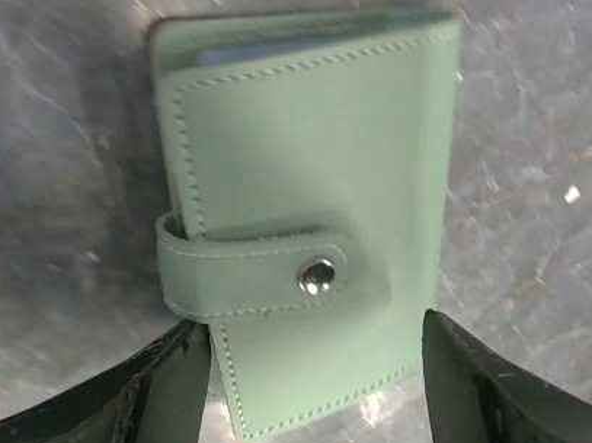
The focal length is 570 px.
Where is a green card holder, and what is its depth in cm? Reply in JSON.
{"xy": [307, 122], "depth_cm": 12.6}
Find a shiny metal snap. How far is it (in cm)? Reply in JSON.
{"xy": [314, 276], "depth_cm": 14.1}
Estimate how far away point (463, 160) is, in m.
0.179
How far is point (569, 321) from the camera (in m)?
0.259
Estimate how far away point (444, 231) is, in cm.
18.9
